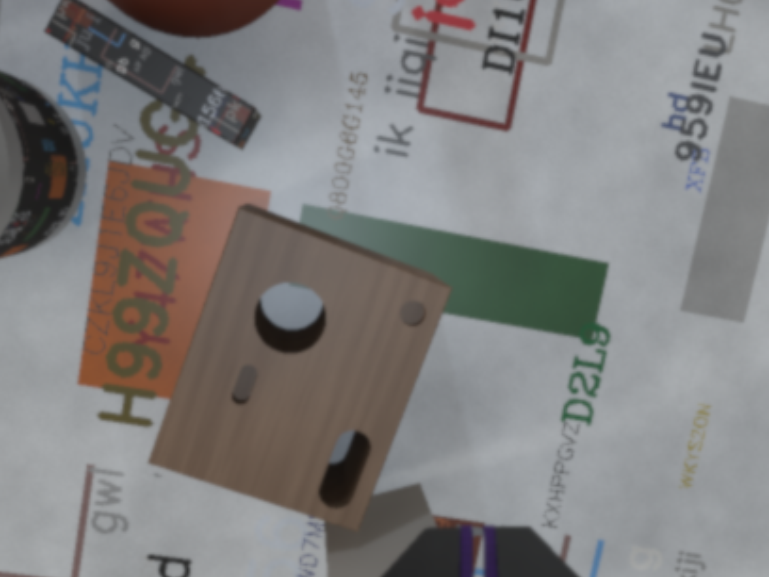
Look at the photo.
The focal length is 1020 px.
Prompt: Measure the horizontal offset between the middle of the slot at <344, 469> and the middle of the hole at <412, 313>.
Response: about 2.3 inches

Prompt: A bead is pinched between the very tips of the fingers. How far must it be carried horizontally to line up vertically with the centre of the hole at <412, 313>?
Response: about 0.7 inches

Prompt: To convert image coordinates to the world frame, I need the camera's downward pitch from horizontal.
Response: about 83°

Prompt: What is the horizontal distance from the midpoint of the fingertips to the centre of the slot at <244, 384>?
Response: about 1.8 inches

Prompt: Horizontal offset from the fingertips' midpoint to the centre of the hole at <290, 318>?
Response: about 1.3 inches

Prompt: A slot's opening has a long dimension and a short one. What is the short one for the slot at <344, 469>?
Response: about 0.5 inches

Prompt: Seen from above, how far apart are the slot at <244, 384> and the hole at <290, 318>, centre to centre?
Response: about 1.0 inches

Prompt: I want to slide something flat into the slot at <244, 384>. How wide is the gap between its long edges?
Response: about 0.2 inches

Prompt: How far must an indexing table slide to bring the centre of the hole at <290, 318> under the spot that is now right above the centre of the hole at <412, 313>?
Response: about 1.6 inches

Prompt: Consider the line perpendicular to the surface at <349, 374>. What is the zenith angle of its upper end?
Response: about 0°

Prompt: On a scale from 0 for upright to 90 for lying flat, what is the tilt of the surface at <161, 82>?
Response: about 90°

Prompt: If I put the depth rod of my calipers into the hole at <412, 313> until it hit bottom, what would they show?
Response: about 0.2 inches

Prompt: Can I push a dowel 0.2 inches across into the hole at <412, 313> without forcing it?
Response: yes

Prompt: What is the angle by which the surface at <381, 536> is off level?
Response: about 90°

